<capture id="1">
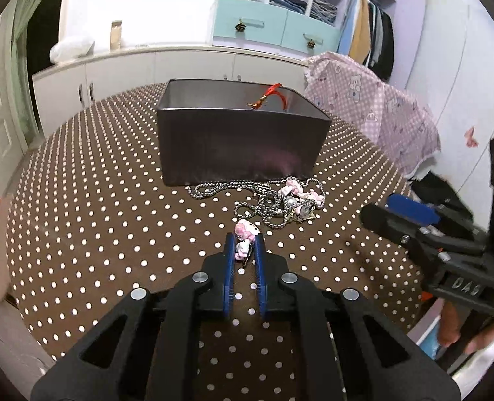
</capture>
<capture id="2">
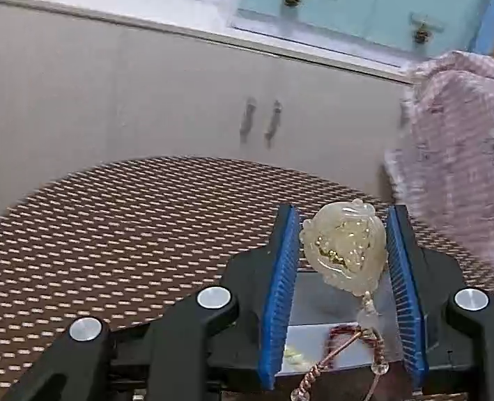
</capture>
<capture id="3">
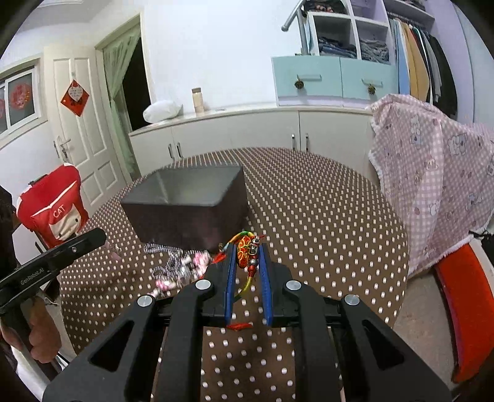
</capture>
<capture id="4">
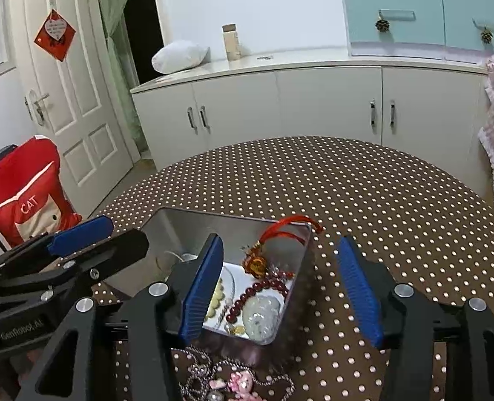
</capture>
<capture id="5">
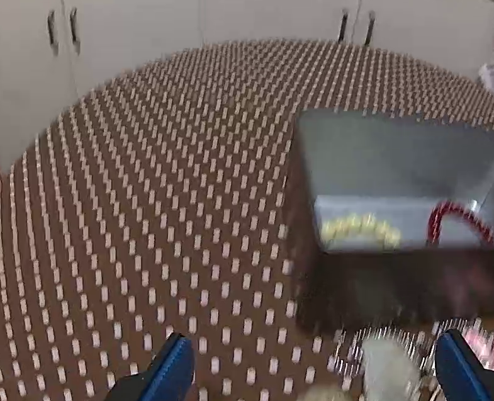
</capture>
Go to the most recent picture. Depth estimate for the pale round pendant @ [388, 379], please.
About 14.9 centimetres.

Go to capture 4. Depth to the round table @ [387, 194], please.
Roughly 27.8 centimetres from the viewpoint.

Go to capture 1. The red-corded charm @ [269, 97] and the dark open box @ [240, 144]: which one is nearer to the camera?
The dark open box sits closer.

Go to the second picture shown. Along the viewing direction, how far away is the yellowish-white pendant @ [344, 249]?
12.4 centimetres, roughly.

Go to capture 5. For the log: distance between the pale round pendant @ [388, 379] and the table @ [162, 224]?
About 15.0 centimetres, straight-line.

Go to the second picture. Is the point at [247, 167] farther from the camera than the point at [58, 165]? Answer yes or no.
No.

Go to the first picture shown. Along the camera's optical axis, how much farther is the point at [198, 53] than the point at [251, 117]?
57.4 centimetres, approximately.

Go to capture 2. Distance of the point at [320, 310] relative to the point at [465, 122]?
Best guess: 86.2 centimetres.

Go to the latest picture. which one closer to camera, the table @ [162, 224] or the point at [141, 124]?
The closer one is the table @ [162, 224].

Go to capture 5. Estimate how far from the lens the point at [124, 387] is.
Roughly 8.4 centimetres from the viewpoint.

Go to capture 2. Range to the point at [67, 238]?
The camera is 37.1 centimetres from the point at [67, 238].

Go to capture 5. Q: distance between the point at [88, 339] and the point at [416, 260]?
Approximately 15.4 centimetres.

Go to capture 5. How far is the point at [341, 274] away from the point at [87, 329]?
Roughly 12.5 centimetres in a straight line.

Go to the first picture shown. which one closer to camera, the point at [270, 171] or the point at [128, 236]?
The point at [128, 236] is nearer the lens.

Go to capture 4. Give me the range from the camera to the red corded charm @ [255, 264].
That's 22.4 centimetres.

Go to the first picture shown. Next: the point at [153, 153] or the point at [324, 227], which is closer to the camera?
The point at [324, 227], it seems.

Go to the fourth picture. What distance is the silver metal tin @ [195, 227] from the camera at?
Maybe 23.2 centimetres.

